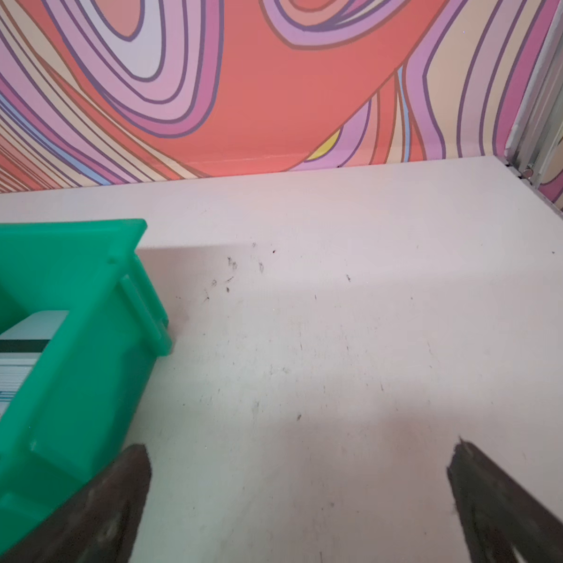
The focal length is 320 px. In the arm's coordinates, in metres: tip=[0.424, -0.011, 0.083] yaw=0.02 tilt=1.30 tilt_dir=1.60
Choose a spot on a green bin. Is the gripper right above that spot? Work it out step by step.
Green bin: at (72, 313)
Spot straight below the gripper: (310, 529)
Error right in the picture ≈ -0.104 m
Error up in the picture ≈ 0.058 m
Picture right, in the arm's axes = (cos(yaw), sin(yaw)) = (cos(0.02), sin(0.02)) = (1.000, 0.020)
Picture up, in the arm's axes = (-sin(yaw), cos(yaw)) = (-0.020, 1.000)
Move = error right × picture right + error up × picture up = -0.104 × (1.000, 0.020) + 0.058 × (-0.020, 1.000) = (-0.105, 0.056) m
Target = tip + move = (0.424, -0.011) + (-0.105, 0.056) = (0.319, 0.045) m
Distance to move = √((-0.105)² + 0.056²) = 0.119 m
Lined up (within 0.02 m)? 0.119 ≥ 0.02, so no
